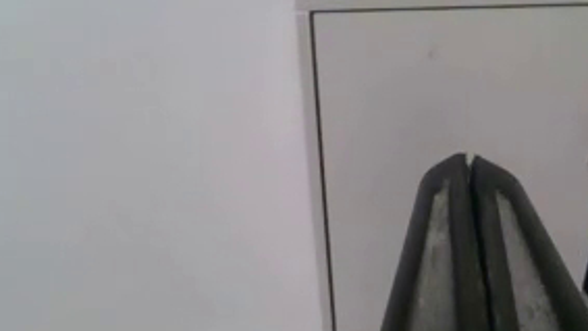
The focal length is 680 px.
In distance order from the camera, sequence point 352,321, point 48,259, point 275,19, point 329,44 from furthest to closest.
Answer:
1. point 48,259
2. point 275,19
3. point 352,321
4. point 329,44

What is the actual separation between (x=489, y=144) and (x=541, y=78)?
63 mm

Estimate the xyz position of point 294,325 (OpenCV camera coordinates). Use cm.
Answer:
(0.2, 23.3, 100.0)

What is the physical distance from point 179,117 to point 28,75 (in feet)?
0.51

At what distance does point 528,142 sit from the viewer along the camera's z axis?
19.65 inches

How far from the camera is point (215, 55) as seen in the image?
76.2 centimetres

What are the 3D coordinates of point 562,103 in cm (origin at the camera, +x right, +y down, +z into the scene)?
(19.6, -4.7, 48.0)

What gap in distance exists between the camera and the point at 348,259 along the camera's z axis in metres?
0.56

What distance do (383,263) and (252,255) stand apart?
0.38 m

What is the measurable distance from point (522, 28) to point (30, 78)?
21.32 inches

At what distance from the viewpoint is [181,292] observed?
961mm

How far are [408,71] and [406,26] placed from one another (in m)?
0.03

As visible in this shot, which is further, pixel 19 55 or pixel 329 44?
pixel 19 55

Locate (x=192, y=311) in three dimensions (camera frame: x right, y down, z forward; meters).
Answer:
(-0.138, 0.204, 0.983)

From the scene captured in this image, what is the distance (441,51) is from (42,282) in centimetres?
68.9

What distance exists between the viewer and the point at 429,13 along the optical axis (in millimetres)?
443

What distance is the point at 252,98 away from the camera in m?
0.79

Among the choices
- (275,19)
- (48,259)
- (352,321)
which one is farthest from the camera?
(48,259)

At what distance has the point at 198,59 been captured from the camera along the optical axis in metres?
0.77

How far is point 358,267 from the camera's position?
565 millimetres

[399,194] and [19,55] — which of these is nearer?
[399,194]

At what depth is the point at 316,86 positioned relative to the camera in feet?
1.54

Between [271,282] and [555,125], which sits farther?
[271,282]
